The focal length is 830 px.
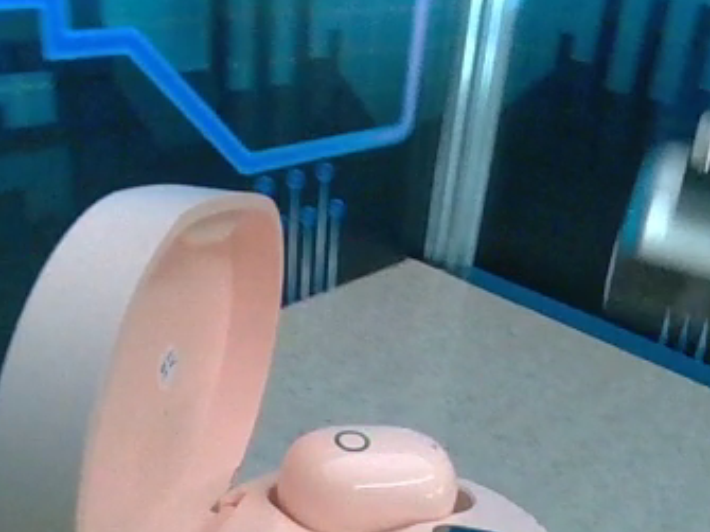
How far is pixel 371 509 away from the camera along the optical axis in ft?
0.278

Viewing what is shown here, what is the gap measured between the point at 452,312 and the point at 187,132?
313 millimetres

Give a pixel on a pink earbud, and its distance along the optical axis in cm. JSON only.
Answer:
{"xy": [365, 473], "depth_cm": 8.6}

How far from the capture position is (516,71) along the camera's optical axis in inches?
33.10

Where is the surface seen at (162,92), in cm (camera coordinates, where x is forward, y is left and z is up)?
(61.6, 14.1, 12.6)

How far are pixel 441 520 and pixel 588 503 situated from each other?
51.0cm

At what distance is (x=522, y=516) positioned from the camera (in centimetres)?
9.1

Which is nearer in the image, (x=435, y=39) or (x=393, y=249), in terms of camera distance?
(x=435, y=39)

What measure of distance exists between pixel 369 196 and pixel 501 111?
16.6cm

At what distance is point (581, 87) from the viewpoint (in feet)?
2.615

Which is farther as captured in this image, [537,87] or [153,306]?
[537,87]

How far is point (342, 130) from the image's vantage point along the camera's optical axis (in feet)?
2.518

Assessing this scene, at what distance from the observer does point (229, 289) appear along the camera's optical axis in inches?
3.85

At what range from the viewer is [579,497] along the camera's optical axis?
0.563m

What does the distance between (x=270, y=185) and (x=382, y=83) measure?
15.3cm

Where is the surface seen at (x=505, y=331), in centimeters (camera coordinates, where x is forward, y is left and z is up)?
(78.2, -14.3, -6.3)

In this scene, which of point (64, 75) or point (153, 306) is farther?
point (64, 75)

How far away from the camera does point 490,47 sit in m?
0.833
